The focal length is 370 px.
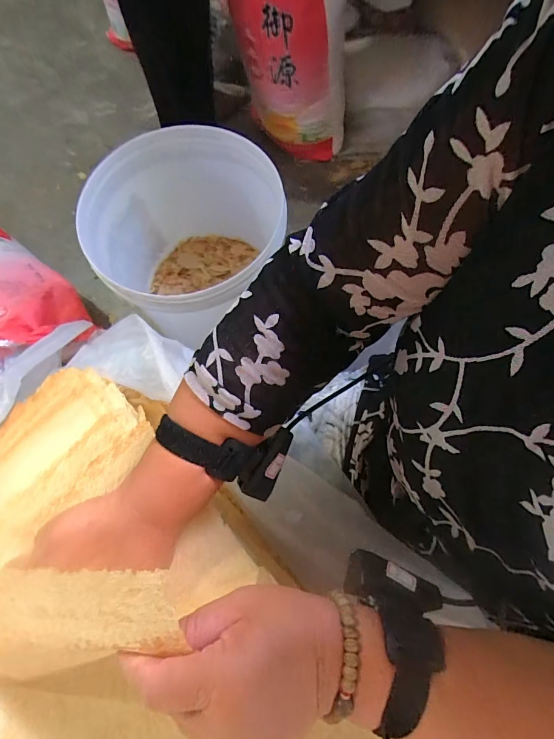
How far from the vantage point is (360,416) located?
0.489m

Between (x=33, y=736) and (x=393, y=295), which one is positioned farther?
(x=33, y=736)

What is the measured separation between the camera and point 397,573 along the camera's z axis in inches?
11.49

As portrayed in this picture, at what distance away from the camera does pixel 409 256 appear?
0.229m

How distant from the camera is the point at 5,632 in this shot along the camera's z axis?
0.267m

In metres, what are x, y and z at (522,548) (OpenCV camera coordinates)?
(0.168, 0.123, 0.254)

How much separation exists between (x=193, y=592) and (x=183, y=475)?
10.9cm

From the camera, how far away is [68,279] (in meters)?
1.173

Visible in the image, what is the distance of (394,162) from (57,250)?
1244 mm

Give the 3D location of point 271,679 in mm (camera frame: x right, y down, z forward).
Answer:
(-3, 168, 200)

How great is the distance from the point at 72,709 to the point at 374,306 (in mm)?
404

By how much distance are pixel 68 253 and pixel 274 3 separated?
0.889 meters

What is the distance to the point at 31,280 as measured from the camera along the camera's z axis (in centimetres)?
104.5

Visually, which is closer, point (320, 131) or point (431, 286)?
point (431, 286)

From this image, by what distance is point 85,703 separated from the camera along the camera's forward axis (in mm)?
308

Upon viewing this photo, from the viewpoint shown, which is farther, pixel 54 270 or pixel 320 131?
pixel 320 131

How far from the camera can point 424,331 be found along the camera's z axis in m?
0.268

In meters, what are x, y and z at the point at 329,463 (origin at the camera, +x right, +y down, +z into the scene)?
(0.070, 0.126, 0.495)

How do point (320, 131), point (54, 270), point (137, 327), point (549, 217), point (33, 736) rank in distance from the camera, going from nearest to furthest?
point (549, 217), point (33, 736), point (137, 327), point (54, 270), point (320, 131)

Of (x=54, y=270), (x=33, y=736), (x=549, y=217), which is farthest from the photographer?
(x=54, y=270)

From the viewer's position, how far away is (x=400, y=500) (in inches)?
16.16

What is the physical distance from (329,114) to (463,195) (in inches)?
48.73

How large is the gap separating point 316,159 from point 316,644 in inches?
58.80
